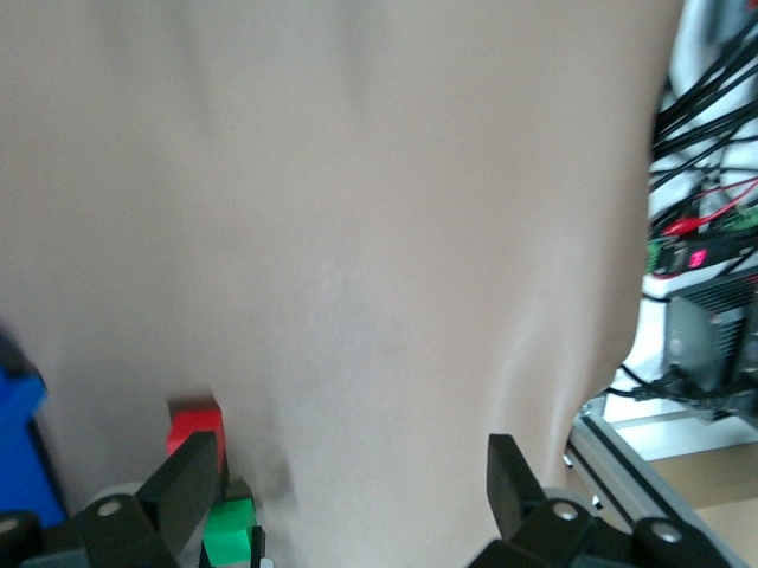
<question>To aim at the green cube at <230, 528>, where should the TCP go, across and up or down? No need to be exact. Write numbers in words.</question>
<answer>Left: five inches; down: seven inches</answer>
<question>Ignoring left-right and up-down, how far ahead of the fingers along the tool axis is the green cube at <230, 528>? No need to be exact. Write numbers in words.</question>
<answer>Nine inches</answer>
